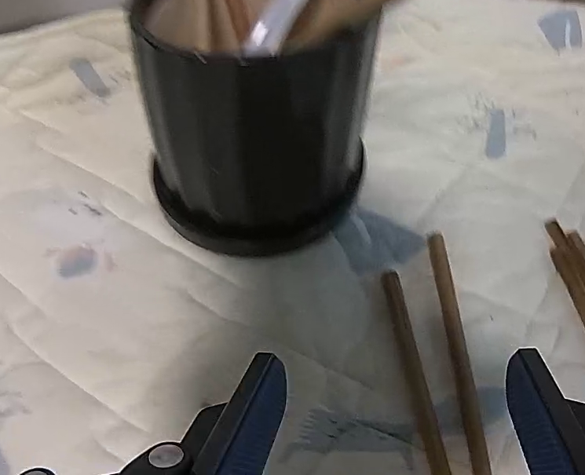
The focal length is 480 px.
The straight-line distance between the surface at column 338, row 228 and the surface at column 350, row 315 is 48 mm.
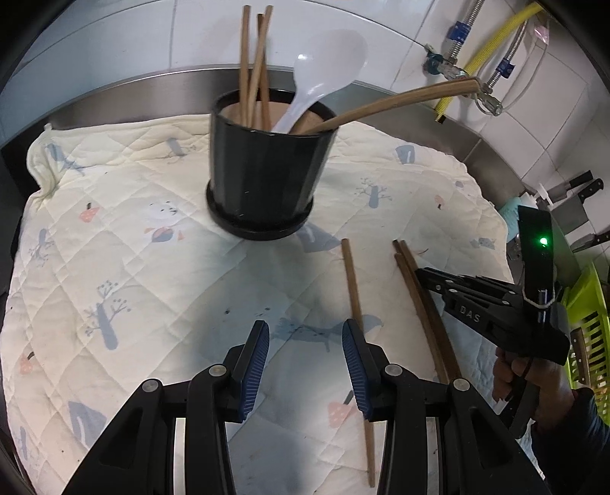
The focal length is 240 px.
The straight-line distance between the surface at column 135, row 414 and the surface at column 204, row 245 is 169 mm.
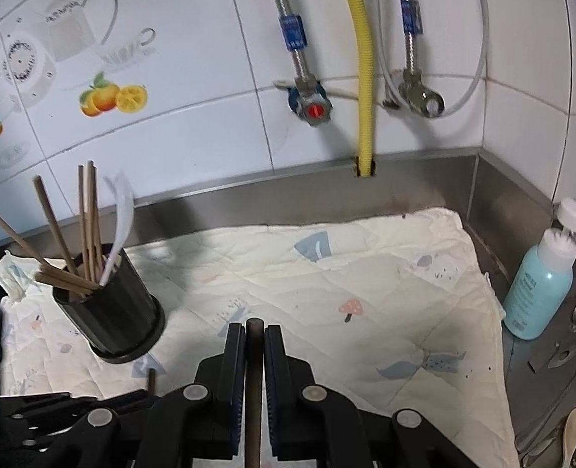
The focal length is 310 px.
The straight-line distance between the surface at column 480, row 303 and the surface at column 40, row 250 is 663 mm.
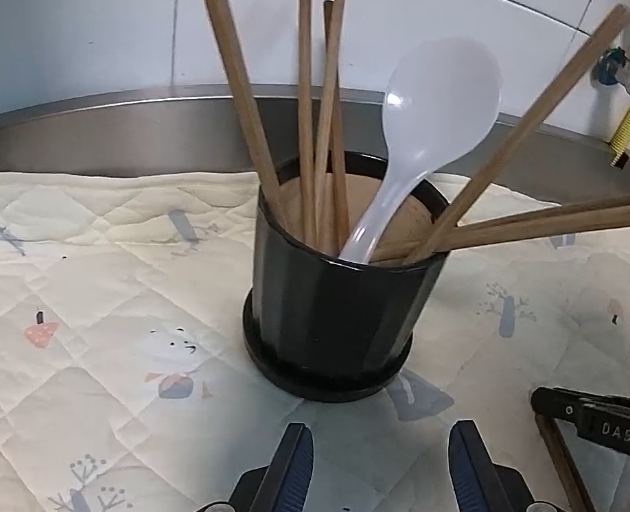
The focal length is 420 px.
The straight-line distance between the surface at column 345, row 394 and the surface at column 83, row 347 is 178 mm.
